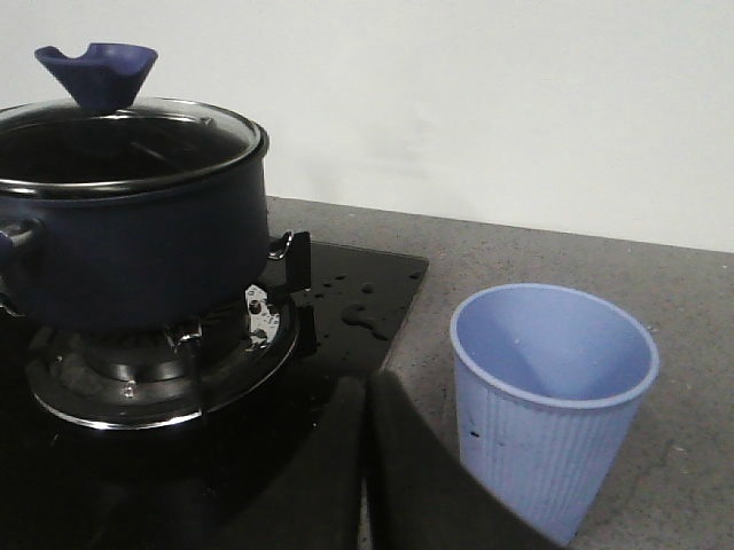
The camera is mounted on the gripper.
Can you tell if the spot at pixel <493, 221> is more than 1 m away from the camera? Nope
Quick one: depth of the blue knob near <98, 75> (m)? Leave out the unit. 0.307
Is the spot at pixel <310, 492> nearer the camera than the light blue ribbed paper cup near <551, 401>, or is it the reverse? spot at pixel <310, 492>
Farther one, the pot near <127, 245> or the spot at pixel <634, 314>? spot at pixel <634, 314>
